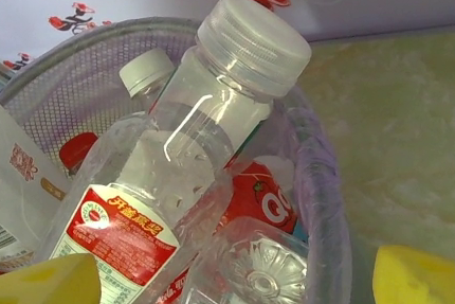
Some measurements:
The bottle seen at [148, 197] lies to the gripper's left.
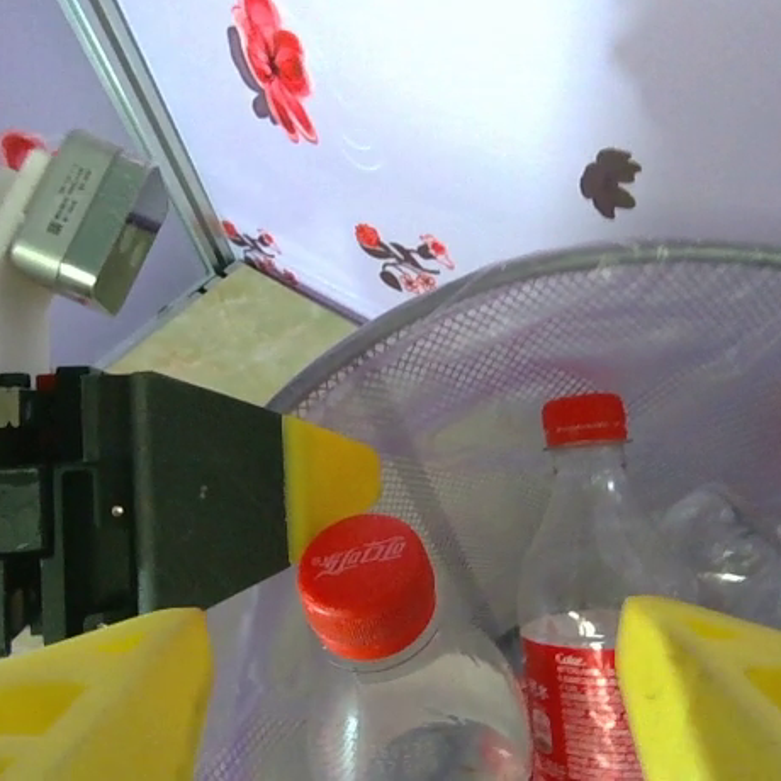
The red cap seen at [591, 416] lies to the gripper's right.
